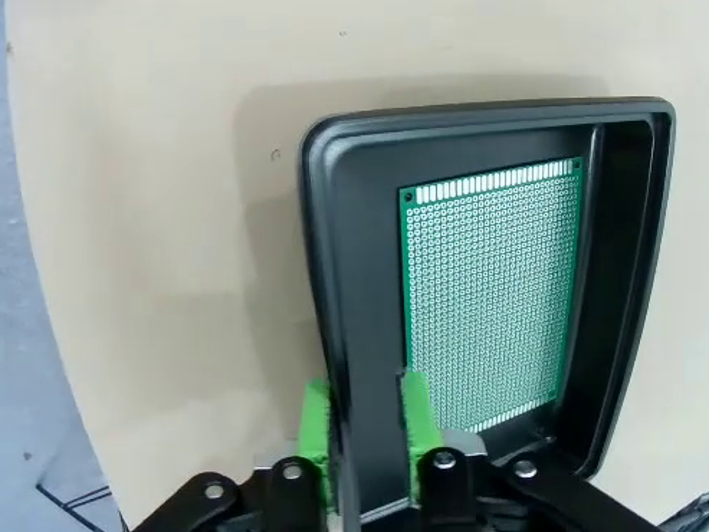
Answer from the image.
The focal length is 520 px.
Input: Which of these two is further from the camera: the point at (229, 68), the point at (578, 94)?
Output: I think the point at (578, 94).
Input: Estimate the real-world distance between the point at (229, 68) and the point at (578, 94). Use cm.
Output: approx 12.5 centimeters
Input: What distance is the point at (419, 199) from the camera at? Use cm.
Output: The camera is 16.1 centimeters from the point at (419, 199).
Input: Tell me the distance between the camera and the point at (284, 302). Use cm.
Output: Roughly 16.4 centimeters from the viewpoint.
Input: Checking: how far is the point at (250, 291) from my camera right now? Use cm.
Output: Close to 15.9 centimeters.
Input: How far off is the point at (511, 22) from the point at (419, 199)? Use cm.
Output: 6.7 centimeters
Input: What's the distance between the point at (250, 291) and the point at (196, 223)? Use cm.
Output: 2.8 centimeters
